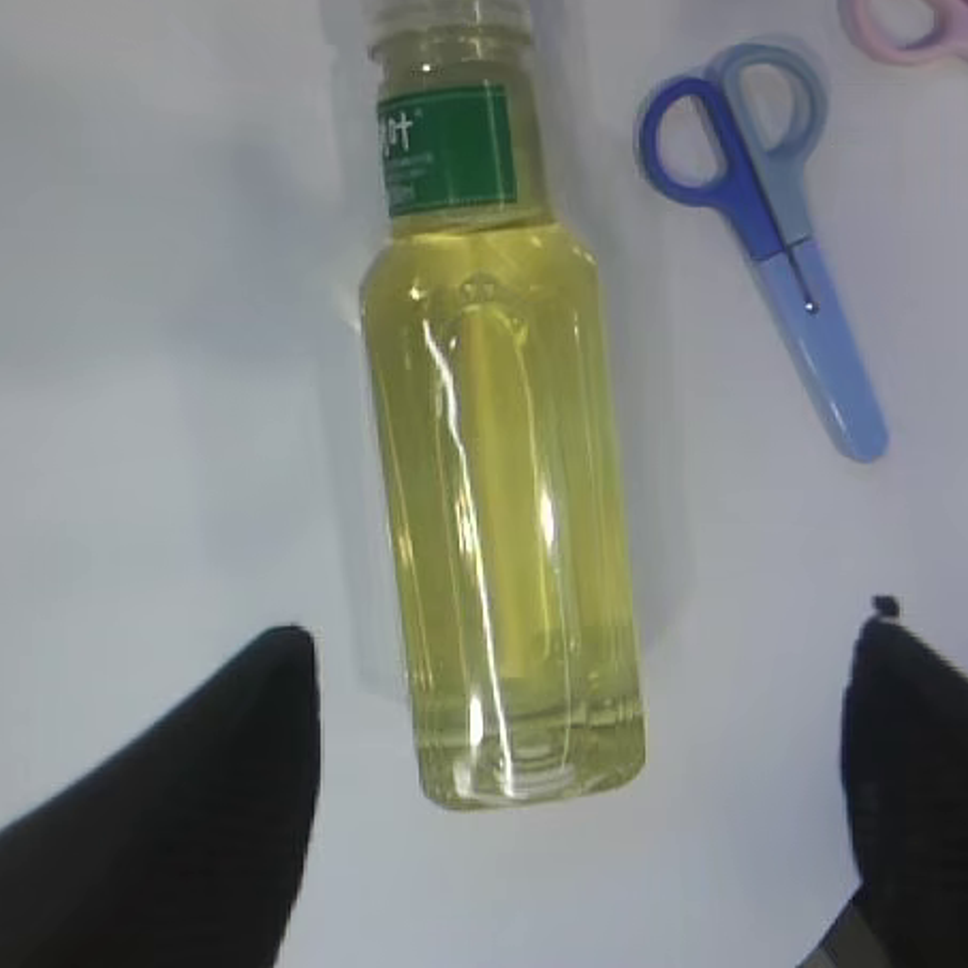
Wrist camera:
If the wrist camera were aimed at the bottle seen at column 481, row 300, which way should it pan to aim at the blue scissors, right or left?
Right.
If this camera image were flipped horizontally twice, which side of the bottle seen at column 481, row 300 would the blue scissors be on: left or right?
Right.
